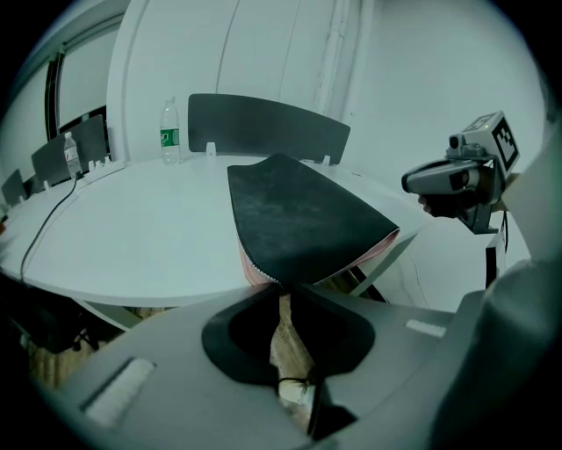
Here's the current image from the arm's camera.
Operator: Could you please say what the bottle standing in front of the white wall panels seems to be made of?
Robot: It seems to be made of clear plastic.
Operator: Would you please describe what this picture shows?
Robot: A fisheye view from a gripper shows a dark, flat item with a pinkish edge at a white table, with dark chairs and clear bottles beyond and another handheld device at the right.
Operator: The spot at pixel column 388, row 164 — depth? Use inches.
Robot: Roughly 25.5 inches.
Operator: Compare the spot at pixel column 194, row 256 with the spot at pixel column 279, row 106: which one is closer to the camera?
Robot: The spot at pixel column 194, row 256, I think.
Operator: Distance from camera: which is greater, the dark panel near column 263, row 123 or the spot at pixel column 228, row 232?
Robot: My answer is the dark panel near column 263, row 123.
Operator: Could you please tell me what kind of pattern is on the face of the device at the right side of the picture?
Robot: It has a black and white blocky pattern, like a square printed marker.
